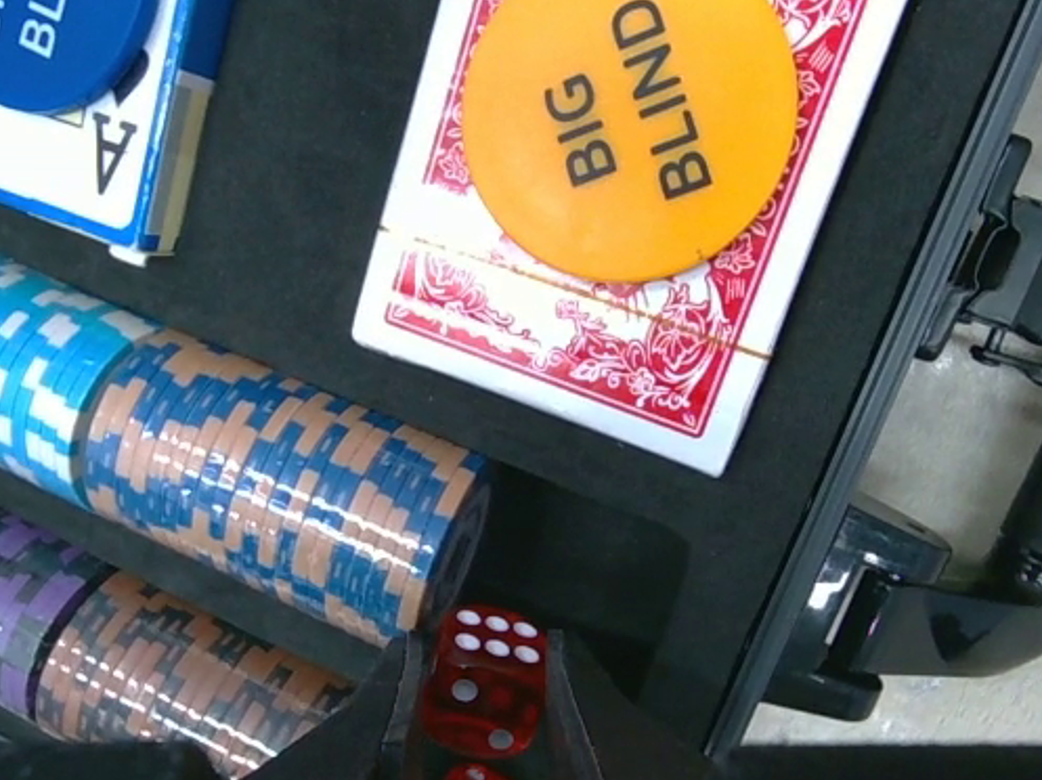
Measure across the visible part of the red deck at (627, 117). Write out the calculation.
Actual span ≈ 6.4 cm
Edge pixels: (431, 45), (830, 193)
Apparent span = √((830 - 431)² + (193 - 45)²) = 426 px
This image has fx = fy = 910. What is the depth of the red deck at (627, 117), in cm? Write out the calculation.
Distance from the camera = focal length × actual span / apparent span = 910 × 6.4 / 426 = 13.7 cm
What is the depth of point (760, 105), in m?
0.126
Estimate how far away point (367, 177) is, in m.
0.152
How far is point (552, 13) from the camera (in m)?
0.132
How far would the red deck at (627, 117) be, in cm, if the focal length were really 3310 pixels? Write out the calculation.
Distance from the camera = focal length × actual span / apparent span = 3310 × 6.4 / 426 = 49.7 cm
